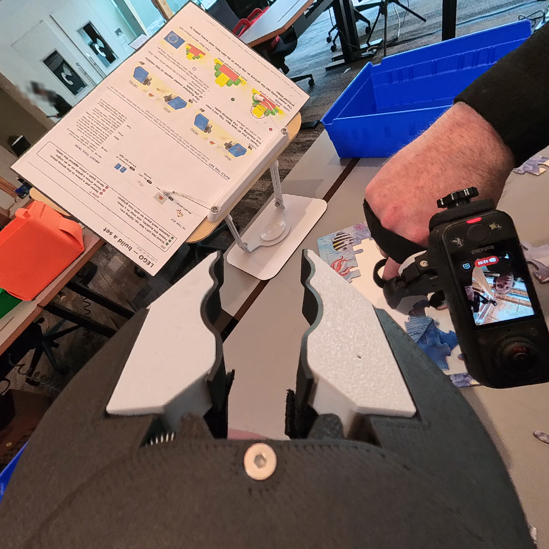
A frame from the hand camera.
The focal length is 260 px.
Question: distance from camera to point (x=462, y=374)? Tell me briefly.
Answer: Approximately 0.31 m.

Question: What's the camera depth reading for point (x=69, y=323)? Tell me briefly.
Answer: Close to 2.35 m.

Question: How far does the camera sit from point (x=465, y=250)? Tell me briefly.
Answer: It's about 0.18 m away.

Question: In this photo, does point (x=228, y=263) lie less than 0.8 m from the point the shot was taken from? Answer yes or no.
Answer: Yes.

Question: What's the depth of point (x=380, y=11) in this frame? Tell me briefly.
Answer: Depth: 2.73 m.

